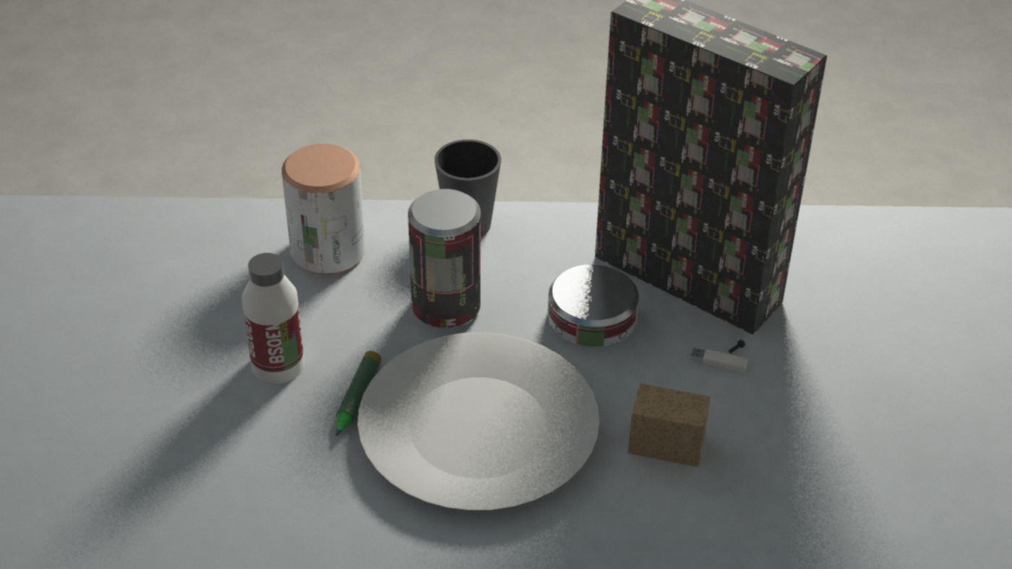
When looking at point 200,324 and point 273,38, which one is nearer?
point 200,324

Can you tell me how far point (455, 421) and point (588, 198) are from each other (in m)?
1.280

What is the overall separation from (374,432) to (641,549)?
0.253 meters

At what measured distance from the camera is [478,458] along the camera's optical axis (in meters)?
1.325

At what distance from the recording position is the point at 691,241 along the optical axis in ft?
4.689

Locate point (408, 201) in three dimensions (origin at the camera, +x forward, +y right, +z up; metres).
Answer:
(1.589, -0.101, 0.086)

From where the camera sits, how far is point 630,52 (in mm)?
1347

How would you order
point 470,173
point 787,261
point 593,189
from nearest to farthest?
point 787,261
point 470,173
point 593,189

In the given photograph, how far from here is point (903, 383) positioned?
140.3 centimetres

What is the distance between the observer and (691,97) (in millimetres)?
1332

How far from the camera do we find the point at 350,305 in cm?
147.3

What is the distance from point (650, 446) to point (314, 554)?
0.984 feet

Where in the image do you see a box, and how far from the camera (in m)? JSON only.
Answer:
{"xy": [705, 155], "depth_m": 1.359}

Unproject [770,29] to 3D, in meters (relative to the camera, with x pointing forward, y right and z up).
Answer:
(2.987, 0.515, 0.496)

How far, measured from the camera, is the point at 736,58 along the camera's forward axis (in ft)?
4.211

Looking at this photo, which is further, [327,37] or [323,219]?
[327,37]

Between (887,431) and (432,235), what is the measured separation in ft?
1.438

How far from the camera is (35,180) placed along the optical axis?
2616mm
